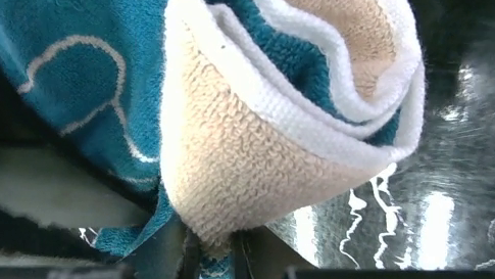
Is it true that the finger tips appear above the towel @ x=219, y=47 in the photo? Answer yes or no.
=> no
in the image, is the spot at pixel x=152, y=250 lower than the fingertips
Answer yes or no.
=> yes
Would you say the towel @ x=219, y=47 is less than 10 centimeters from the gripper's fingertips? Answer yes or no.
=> yes
